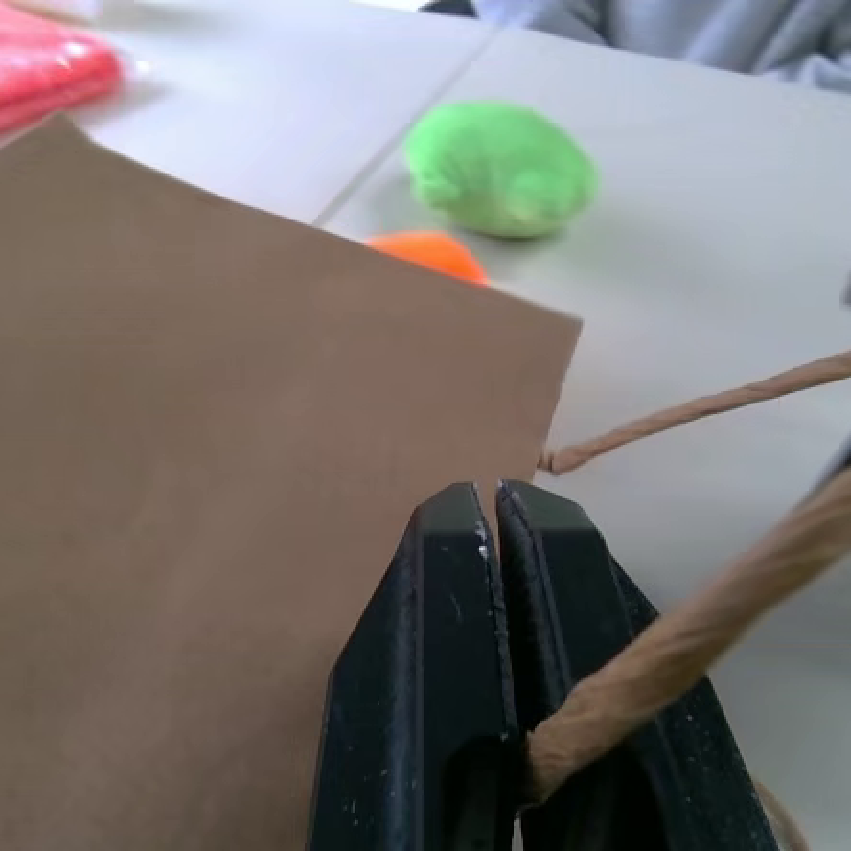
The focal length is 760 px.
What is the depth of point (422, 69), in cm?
52.1
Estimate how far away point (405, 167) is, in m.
0.421
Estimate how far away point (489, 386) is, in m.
0.170
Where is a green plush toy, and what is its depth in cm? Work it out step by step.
Pixel: (493, 163)
Endpoints: (411, 169), (595, 169)
Apparent size = 595 - 411 = 184 px
True size ≈ 8.9 cm
Distance from the camera = focal length × true size / apparent size = 760 × 8.9 / 184 = 36.8 cm
